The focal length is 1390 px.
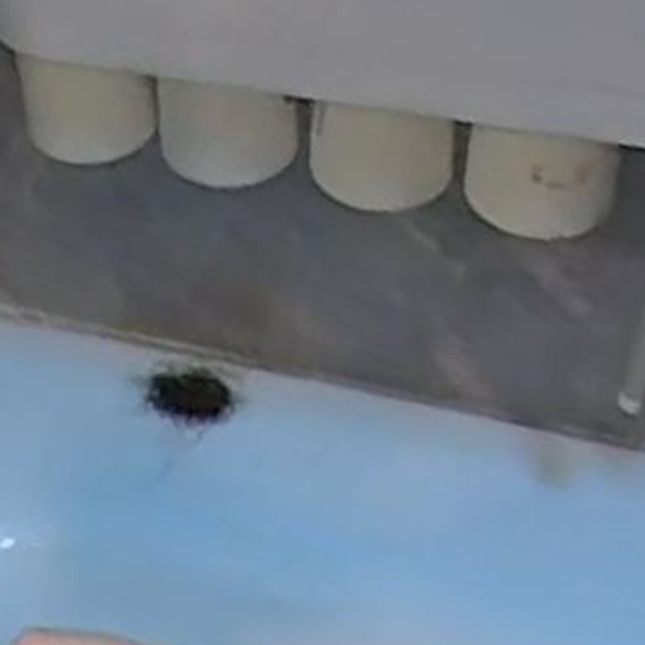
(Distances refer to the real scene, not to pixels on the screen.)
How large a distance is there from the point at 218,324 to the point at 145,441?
8.7 cm

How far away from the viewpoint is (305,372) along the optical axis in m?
0.831

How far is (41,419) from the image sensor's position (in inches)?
30.57

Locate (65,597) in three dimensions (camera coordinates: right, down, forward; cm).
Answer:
(-13.2, 14.1, 71.9)

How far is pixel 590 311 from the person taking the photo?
2.455 ft

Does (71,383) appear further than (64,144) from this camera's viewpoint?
Yes

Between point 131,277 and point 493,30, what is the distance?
366 mm

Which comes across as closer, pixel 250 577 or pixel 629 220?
pixel 629 220

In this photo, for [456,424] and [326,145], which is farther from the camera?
[456,424]

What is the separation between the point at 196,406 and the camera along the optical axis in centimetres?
80.8

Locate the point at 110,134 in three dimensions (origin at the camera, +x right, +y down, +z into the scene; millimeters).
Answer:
(-99, -88, 641)

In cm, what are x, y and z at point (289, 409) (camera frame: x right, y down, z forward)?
(-2.0, 5.0, 81.1)

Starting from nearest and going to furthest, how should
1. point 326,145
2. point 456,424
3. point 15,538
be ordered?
point 326,145, point 15,538, point 456,424

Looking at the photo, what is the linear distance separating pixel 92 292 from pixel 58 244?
0.041m

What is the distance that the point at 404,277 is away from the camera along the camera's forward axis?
76.1 cm

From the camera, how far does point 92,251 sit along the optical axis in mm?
817

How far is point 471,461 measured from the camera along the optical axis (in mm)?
798

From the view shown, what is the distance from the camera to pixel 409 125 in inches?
22.57

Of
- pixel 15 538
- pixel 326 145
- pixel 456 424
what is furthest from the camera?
pixel 456 424

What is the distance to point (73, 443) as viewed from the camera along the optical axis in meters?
0.772

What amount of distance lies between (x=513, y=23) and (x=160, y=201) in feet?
1.001

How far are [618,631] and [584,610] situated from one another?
1.9 cm

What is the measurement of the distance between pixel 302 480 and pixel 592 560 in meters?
0.160
